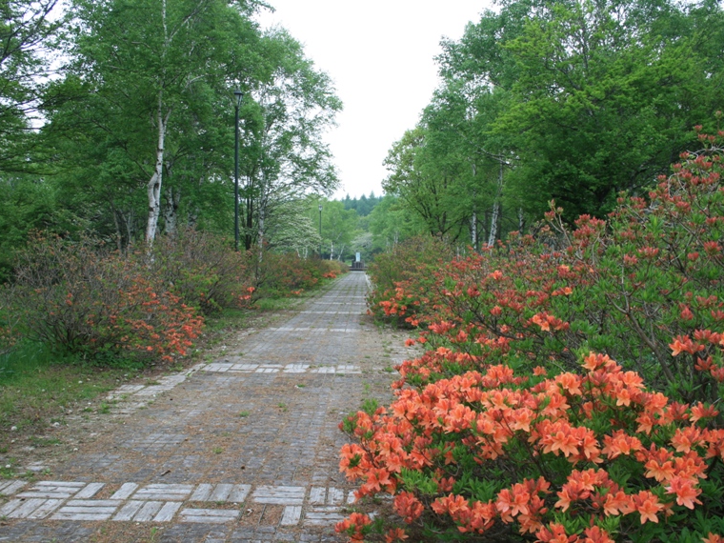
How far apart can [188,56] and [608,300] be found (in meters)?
14.3

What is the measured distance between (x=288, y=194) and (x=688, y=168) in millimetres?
22949

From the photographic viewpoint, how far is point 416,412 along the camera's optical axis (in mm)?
2465

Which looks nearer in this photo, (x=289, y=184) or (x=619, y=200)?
(x=619, y=200)

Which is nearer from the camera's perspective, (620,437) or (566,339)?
(620,437)

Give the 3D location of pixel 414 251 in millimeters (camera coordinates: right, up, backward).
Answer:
(1406, 543, -13718)

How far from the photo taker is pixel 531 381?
8.30 ft

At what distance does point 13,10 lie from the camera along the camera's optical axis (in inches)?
330

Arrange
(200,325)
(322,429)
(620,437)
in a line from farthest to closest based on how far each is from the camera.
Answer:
(200,325) → (322,429) → (620,437)

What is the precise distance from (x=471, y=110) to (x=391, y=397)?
809 inches

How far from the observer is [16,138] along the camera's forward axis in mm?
8286

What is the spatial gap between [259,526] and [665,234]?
2836 mm

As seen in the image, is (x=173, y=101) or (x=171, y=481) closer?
(x=171, y=481)

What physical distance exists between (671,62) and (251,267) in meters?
13.8

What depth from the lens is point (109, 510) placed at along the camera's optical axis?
3111mm

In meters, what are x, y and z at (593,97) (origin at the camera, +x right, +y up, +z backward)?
(7.39, 5.56, -16.49)

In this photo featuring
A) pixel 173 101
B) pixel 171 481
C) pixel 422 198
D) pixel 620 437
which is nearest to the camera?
pixel 620 437

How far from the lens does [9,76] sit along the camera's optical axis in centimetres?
829

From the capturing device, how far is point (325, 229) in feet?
199

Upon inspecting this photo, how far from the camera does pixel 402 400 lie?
2578 millimetres

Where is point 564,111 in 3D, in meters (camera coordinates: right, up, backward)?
(6.40, 5.04, -16.29)

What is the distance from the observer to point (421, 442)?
233 centimetres

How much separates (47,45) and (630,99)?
14996mm
